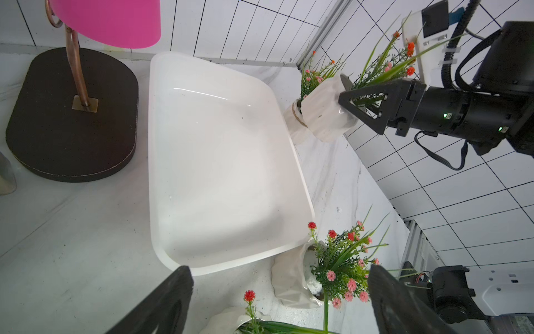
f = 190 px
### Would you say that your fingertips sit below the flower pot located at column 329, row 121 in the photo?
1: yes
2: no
1

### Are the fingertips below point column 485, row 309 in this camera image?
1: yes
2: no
2

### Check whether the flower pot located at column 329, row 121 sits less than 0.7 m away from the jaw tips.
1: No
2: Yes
2

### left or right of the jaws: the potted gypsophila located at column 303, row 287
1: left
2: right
2

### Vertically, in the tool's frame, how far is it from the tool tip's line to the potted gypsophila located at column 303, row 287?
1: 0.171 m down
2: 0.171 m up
1

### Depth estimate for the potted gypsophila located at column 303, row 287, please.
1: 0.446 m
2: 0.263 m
2

